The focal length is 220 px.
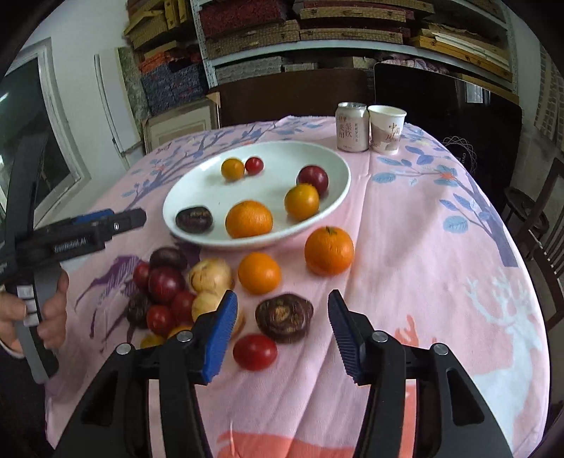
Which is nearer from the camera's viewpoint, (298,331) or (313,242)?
(298,331)

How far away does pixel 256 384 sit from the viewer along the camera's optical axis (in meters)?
0.133

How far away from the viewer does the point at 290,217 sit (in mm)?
252

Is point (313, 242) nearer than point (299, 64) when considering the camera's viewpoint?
Yes

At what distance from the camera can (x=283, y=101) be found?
3.292 ft

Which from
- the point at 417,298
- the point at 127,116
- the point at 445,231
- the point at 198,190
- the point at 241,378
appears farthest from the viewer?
the point at 127,116

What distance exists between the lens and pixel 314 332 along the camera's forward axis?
0.519ft

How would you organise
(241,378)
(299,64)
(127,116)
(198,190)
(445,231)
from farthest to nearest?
(127,116), (299,64), (198,190), (445,231), (241,378)

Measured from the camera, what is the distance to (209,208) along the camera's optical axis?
290 mm

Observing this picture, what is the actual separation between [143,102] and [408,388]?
192.1cm

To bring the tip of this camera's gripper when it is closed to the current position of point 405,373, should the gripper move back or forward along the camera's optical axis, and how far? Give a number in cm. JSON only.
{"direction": "back", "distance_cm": 7.7}

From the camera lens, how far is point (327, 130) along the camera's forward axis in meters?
0.462

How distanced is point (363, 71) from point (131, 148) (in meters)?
1.552

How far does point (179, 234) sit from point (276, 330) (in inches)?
5.55

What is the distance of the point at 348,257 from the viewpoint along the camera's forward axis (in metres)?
0.178

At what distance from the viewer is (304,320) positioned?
0.499 feet

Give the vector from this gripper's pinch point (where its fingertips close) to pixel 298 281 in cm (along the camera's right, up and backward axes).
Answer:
(1.2, -0.1, -6.8)

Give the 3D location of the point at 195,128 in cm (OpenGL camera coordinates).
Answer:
(-54.5, 68.6, -113.0)

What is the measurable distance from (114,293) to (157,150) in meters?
0.604

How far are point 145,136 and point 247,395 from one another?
66.36 inches

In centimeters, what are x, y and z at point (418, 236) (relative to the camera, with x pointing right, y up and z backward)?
(14.5, 0.4, -20.2)

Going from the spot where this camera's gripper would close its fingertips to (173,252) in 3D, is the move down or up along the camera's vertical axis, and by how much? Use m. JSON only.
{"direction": "up", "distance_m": 0.024}

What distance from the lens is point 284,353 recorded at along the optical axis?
0.492 ft

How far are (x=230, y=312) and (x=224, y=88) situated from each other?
1.325 m

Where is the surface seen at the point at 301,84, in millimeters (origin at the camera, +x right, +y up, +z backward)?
(95, 812, -917)

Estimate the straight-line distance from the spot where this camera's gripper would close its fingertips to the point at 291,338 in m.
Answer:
0.039

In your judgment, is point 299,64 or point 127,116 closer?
point 299,64
